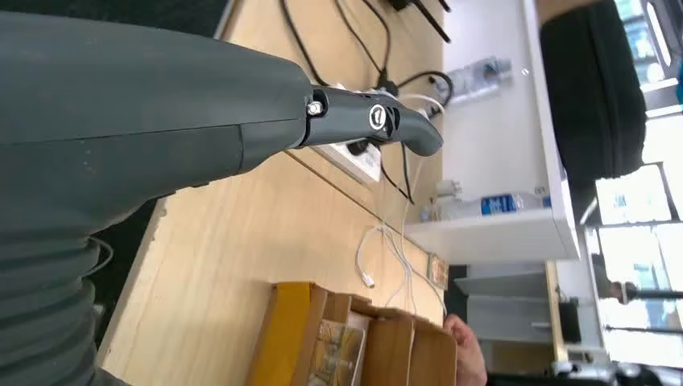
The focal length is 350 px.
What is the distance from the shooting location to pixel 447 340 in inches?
14.99

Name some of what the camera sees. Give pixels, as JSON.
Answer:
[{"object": "organiser", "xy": [353, 337]}]
